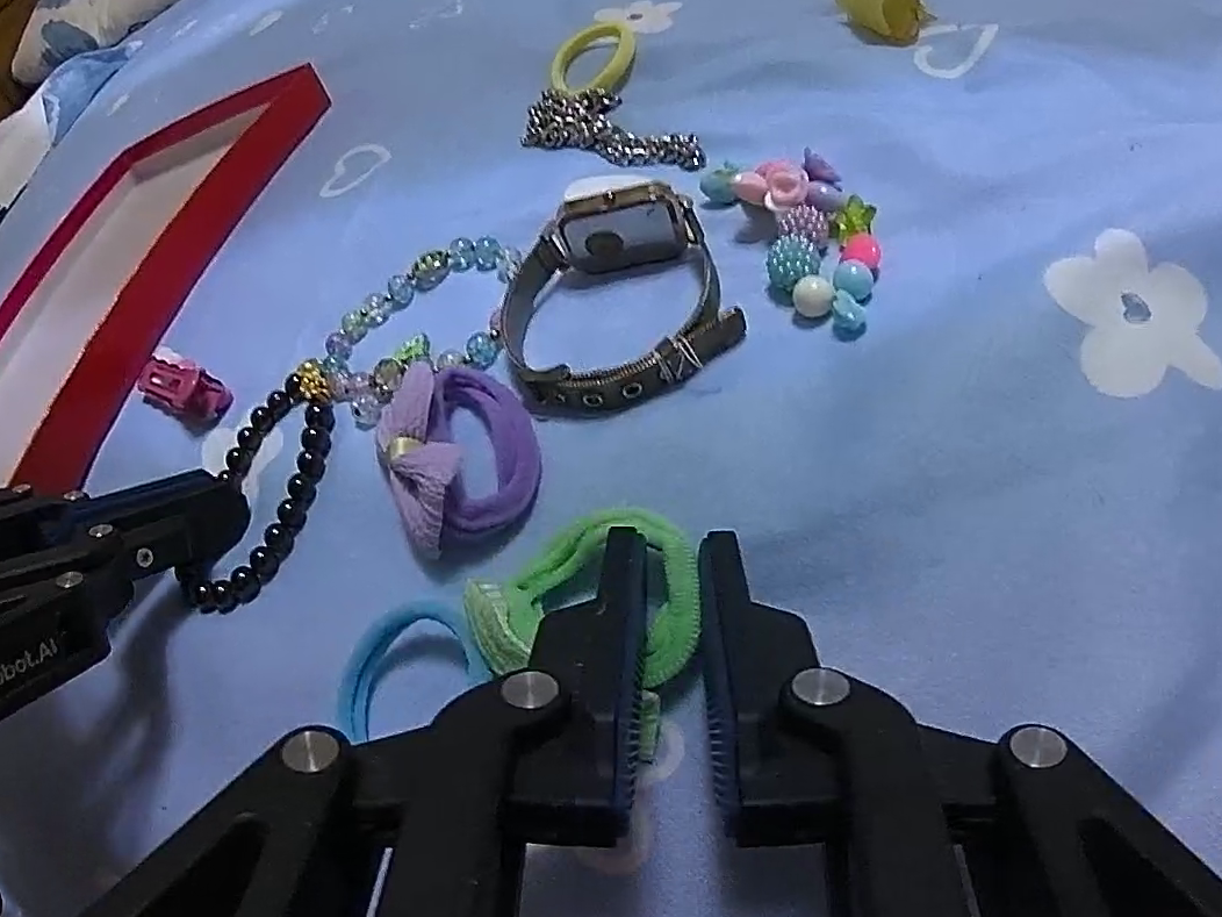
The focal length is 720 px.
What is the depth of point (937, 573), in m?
0.116
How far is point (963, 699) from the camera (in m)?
0.101
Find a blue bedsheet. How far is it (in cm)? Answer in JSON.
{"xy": [1193, 446], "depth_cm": 11.1}
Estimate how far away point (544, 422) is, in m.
0.169
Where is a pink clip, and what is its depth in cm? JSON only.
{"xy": [180, 388], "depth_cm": 21.1}
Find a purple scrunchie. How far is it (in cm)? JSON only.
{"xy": [418, 451], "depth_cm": 15.2}
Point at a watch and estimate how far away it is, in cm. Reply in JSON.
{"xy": [632, 226], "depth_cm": 19.0}
